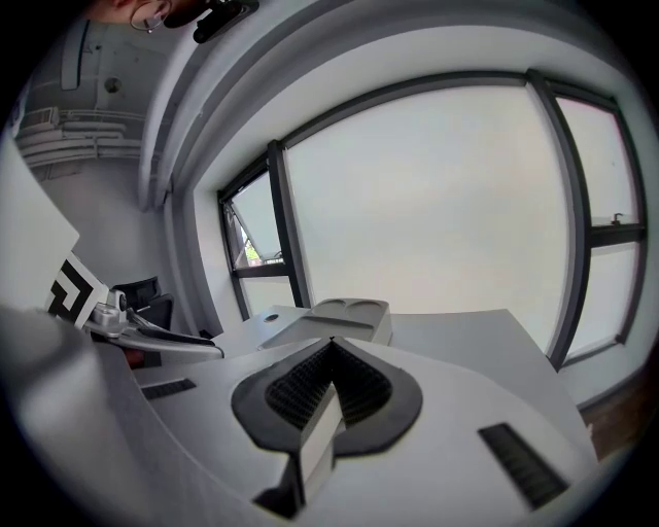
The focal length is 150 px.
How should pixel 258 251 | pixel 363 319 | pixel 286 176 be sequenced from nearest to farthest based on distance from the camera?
pixel 363 319 < pixel 286 176 < pixel 258 251

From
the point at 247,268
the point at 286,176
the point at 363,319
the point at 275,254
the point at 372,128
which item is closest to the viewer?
the point at 363,319

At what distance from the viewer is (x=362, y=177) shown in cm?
74.0

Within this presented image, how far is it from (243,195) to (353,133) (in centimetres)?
112.1

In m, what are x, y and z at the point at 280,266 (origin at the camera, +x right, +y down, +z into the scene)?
(-0.362, 0.024, 1.067)

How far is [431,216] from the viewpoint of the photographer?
62.6cm

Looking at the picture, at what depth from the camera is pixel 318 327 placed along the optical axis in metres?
0.31

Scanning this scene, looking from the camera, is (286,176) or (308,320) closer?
(308,320)

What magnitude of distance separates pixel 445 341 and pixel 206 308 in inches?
80.90

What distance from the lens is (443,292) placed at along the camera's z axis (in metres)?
0.66

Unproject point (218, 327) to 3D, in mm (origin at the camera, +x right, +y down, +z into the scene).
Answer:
(-1178, 680, 1343)

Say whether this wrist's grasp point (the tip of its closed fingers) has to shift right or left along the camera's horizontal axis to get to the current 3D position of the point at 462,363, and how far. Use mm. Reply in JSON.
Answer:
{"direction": "right", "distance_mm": 250}

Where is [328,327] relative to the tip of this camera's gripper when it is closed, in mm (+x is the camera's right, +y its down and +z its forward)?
(1, 79, 194)

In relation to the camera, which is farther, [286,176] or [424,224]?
[286,176]

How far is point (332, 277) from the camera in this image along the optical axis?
954mm

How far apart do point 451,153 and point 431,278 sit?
0.60 meters

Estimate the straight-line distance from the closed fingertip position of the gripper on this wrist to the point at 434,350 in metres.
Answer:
0.30

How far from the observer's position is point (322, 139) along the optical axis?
0.80 m

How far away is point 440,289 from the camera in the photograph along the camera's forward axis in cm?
66.6

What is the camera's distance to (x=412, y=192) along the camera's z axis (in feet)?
2.12

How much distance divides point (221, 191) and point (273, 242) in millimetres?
796

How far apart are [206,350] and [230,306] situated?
64.48 inches

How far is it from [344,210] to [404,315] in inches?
24.21

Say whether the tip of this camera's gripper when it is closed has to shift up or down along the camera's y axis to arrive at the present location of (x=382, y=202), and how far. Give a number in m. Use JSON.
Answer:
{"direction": "up", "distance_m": 0.353}

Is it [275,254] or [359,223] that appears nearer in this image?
[359,223]

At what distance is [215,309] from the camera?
1266 millimetres

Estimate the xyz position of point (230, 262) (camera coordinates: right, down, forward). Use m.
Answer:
(-1.039, 0.003, 1.425)
